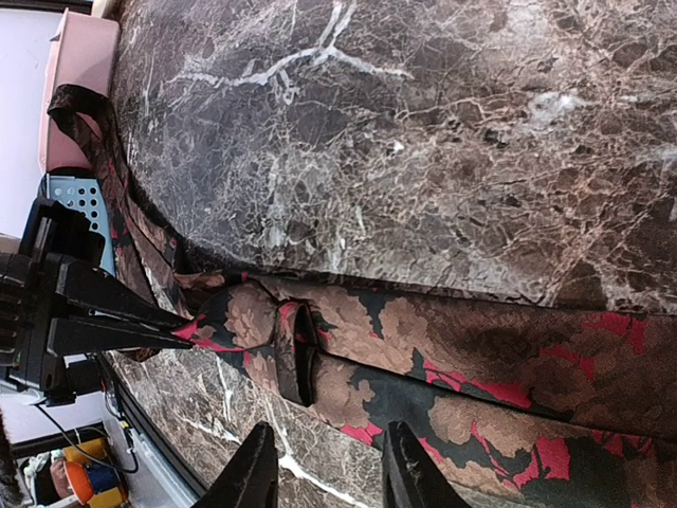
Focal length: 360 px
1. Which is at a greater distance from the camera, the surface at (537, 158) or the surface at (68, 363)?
the surface at (68, 363)
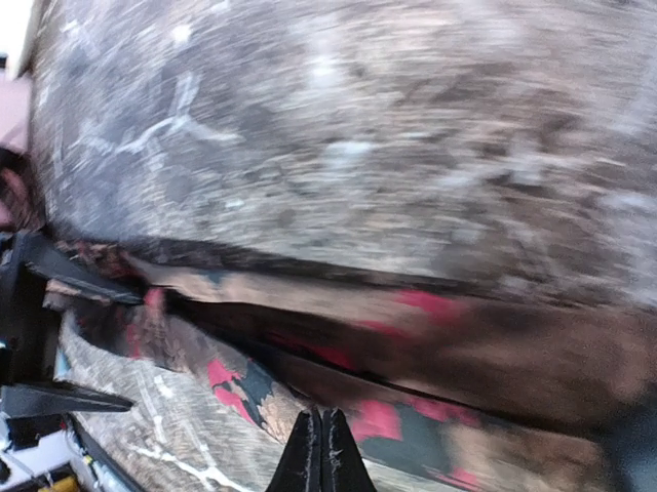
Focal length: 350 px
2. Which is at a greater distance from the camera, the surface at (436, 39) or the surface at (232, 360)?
the surface at (232, 360)
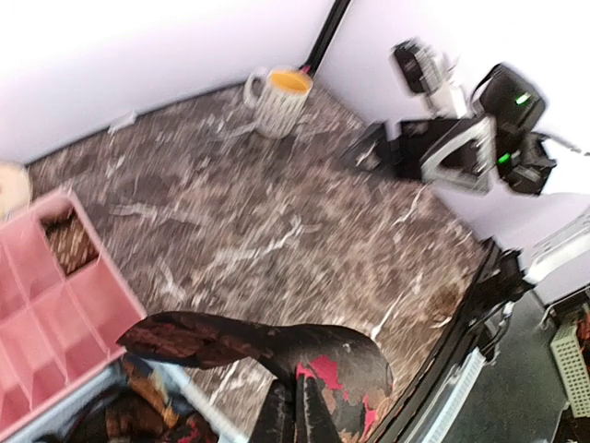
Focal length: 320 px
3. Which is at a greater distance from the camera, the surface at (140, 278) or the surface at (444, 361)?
the surface at (444, 361)
